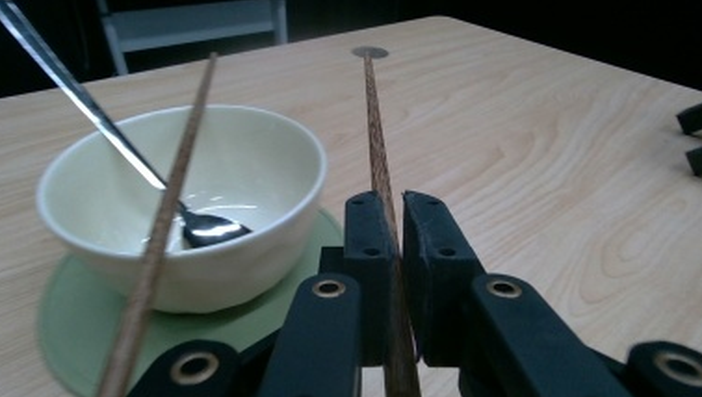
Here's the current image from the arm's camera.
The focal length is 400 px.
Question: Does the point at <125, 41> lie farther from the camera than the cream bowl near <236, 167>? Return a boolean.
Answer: true

